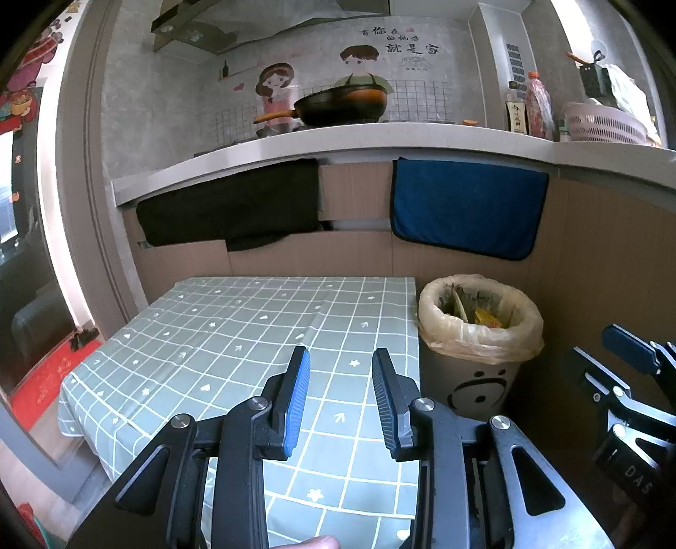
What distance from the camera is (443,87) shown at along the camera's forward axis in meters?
0.789

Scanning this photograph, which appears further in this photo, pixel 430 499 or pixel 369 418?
pixel 369 418

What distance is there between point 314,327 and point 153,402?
294mm

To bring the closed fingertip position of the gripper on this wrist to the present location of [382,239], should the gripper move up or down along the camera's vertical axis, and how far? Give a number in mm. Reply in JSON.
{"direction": "up", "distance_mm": 140}

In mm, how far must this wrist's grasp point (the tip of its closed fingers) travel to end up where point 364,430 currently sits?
171

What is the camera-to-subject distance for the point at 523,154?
400mm

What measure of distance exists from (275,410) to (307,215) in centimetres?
53.9

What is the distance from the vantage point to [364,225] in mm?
587

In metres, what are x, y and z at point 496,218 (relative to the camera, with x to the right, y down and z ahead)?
(0.351, -0.150, 0.493)

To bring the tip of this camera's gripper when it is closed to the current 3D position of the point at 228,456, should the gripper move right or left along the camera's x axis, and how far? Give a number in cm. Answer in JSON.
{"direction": "left", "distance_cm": 2.8}

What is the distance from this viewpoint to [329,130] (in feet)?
1.543

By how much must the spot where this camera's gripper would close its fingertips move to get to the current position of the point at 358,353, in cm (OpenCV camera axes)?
(2.8, 6.4, 24.1)

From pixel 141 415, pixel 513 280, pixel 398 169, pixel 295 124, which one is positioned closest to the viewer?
pixel 141 415

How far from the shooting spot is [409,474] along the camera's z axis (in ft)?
0.633

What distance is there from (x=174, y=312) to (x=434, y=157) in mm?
676

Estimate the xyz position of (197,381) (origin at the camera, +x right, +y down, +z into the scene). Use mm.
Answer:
(-204, 138, 319)

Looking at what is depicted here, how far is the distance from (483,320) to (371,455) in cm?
35.9

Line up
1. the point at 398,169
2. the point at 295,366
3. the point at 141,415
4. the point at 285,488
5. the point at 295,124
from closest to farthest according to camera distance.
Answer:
the point at 295,366
the point at 285,488
the point at 141,415
the point at 398,169
the point at 295,124

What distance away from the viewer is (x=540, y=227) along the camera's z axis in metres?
0.473

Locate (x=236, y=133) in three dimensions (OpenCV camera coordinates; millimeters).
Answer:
(-502, -743, 1044)

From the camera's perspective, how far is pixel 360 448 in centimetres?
22.7

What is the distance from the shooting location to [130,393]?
0.904ft

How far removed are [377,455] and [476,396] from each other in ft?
0.857

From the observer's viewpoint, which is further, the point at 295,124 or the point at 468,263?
the point at 295,124

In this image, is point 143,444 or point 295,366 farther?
point 143,444

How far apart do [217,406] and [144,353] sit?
224 mm

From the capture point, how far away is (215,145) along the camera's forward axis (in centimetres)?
108.6
